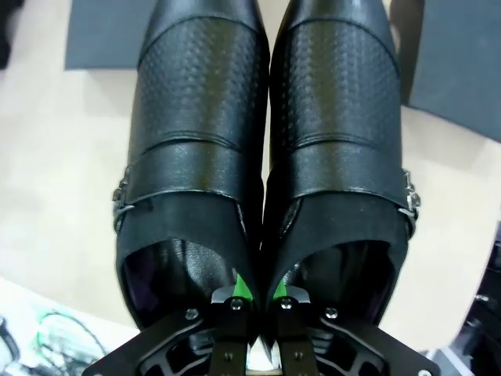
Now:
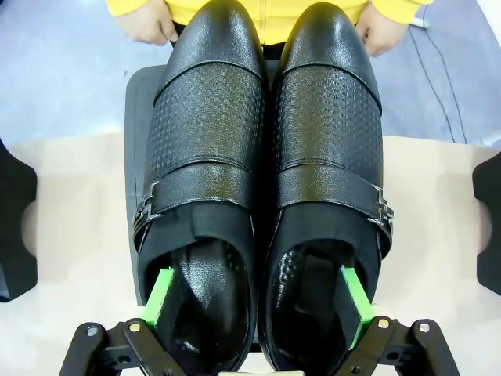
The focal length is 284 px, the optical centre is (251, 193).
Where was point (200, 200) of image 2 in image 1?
moved
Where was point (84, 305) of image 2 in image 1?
[34, 79]
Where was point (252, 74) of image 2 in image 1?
moved
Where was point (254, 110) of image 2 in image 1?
moved
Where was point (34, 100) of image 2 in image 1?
out of view
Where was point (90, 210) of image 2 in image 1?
[57, 9]
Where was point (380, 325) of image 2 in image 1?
on the gripper
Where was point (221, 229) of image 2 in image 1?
moved
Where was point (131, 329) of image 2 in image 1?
on the gripper
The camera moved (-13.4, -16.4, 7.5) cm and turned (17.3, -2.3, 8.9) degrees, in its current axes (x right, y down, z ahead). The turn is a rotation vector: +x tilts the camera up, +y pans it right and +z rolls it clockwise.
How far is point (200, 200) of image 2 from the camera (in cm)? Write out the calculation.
Same point in image 1: it moved, so can't triangulate
Estimated depth ≈ 11.8 cm
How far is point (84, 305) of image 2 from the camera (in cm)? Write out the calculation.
Same point in image 1: (34, 79)
Lens distortion: too large to triangulate
Estimated depth ≈ 30.2 cm
